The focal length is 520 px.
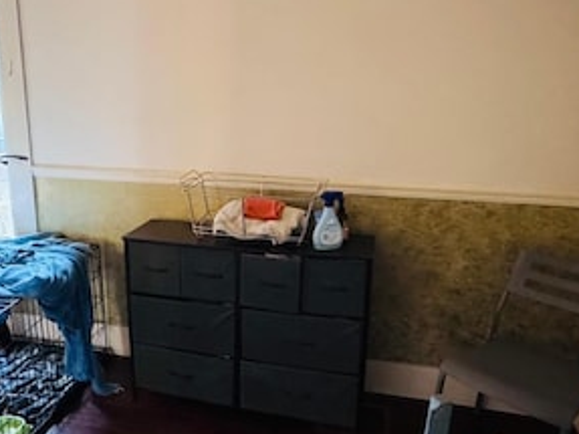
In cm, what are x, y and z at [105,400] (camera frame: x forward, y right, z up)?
(225, -84, -82)

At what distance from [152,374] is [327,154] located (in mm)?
1214

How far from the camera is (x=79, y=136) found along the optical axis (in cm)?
236

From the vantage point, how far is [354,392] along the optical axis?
2.09m

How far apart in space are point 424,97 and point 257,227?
2.72 feet

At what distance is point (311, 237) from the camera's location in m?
2.13

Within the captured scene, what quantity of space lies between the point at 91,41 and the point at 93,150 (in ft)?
1.62

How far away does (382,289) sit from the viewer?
236cm

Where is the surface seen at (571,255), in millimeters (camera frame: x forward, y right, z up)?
(2212, 1060, -147)

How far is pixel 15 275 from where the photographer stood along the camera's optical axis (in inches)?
75.6

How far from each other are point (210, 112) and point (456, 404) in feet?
5.50

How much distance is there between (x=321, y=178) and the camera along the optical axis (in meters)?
2.28

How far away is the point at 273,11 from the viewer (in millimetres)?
2128

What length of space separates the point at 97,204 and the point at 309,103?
112cm

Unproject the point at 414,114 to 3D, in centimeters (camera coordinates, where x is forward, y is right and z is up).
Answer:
(217, 47, 41)

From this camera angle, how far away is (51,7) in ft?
7.28

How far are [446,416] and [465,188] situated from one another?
1357 millimetres

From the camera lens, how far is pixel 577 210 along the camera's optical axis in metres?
2.18
